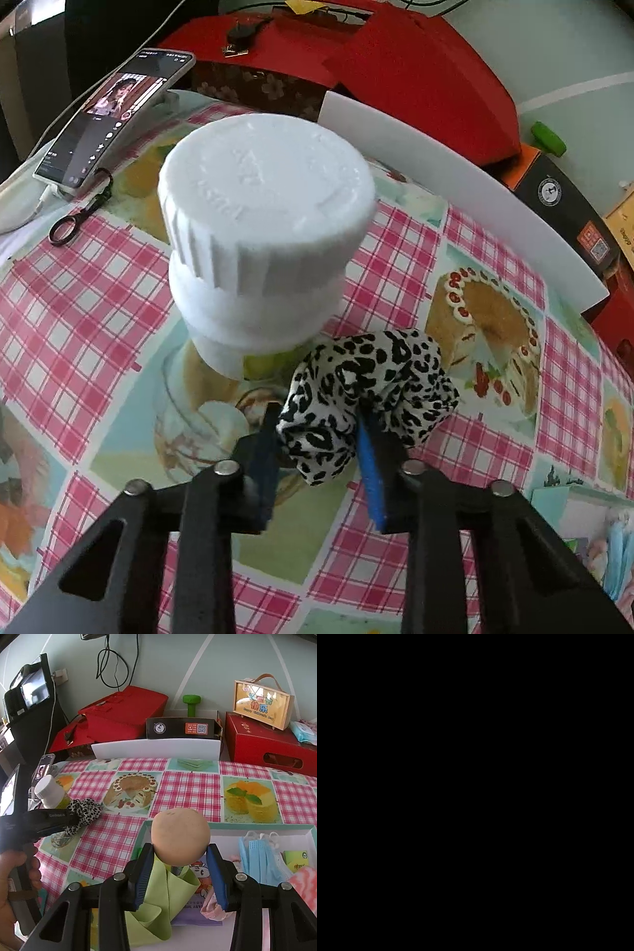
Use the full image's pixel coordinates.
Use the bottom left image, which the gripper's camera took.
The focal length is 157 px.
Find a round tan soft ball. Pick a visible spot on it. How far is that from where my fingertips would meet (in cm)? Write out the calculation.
Where the fingertips would meet: at (179, 849), depth ≈ 12.9 cm
Round tan soft ball: at (181, 836), depth ≈ 11.3 cm
Ahead = object depth − fingertip depth = 11.3 − 12.9 = -1.6 cm
Right of the fingertips ≈ 0.1 cm
Down from the fingertips ≈ -1.4 cm
Distance = √(ahead² + right² + down²) = √((-1.6)² + 0.1² + (-1.4)²) = 2.1 cm
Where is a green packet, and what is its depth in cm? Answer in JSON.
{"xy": [296, 859], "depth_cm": 16.4}
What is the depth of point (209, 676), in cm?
44.2
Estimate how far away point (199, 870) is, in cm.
18.2
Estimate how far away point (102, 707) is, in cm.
38.6
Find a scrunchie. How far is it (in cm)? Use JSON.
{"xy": [84, 810], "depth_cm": 25.1}
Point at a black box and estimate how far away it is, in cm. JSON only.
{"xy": [181, 728], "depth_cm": 36.5}
